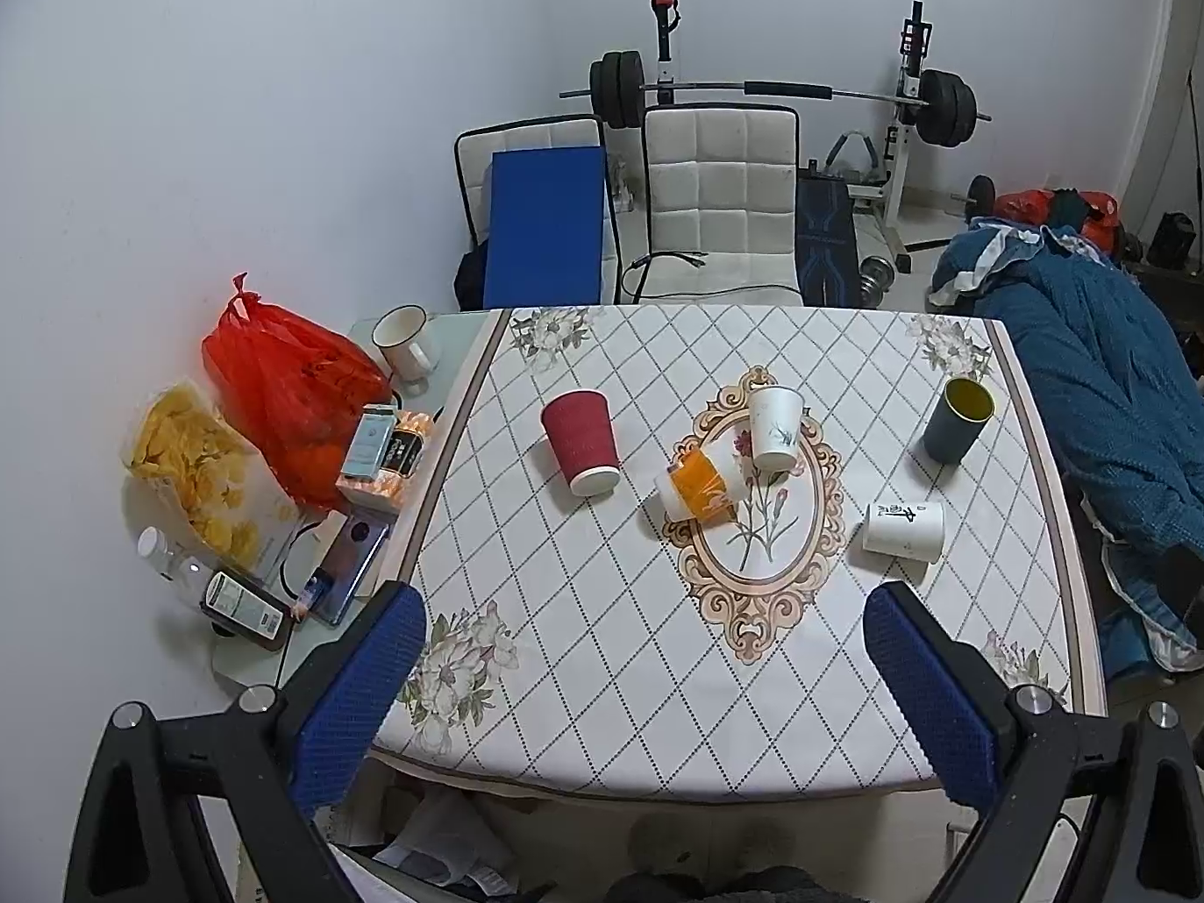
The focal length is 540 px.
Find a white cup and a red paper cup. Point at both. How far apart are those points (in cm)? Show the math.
White cup: at (774, 429), depth ≈ 61.8 cm
Red paper cup: at (581, 444), depth ≈ 61.9 cm
Difference in the image plane ≈ 22.5 cm
Depth difference = 61.9 - 61.8 = 0.1 cm
Distance = sqrt(difference in the image plane^2 + depth difference^2) = sqrt(22.5^2 + 0.1^2) = 22.5 cm
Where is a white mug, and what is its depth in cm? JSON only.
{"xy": [406, 343], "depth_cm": 73.3}
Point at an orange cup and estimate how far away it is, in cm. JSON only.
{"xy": [697, 487], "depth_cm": 57.2}
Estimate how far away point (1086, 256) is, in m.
1.403
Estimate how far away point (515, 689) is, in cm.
51.1
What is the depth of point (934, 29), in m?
1.543
